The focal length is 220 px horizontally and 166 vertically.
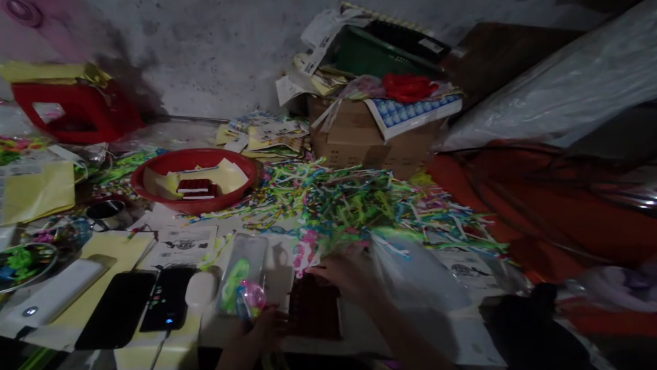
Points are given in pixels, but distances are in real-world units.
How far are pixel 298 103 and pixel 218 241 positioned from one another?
2.671 ft

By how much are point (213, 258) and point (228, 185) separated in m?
0.296

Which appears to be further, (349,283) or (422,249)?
(422,249)

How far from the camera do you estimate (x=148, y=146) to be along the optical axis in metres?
0.775

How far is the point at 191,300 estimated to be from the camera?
0.339 meters

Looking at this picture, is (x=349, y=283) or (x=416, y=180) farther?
(x=416, y=180)

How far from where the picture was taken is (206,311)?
0.338 meters

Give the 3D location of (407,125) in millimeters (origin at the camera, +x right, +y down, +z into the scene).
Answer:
(203, -218, 706)

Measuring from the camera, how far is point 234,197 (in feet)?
1.854

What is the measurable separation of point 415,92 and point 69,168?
3.494 feet

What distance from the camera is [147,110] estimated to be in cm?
97.3

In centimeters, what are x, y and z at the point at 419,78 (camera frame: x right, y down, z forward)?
(20.0, -33.2, 62.4)

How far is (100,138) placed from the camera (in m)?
0.676

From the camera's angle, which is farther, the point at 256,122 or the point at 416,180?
the point at 416,180

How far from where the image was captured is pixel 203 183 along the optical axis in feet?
1.934

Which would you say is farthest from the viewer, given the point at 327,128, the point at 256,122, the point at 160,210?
the point at 256,122

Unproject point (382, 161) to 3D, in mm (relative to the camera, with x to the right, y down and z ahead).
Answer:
(166, -102, 808)

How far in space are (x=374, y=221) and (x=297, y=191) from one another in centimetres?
25.5

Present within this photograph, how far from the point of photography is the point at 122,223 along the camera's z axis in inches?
17.71

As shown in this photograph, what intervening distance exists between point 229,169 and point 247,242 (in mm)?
356

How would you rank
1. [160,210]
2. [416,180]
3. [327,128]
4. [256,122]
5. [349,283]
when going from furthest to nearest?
[416,180] > [256,122] > [327,128] > [160,210] > [349,283]

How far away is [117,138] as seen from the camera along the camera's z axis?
0.698 metres

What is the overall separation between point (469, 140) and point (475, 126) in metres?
0.081
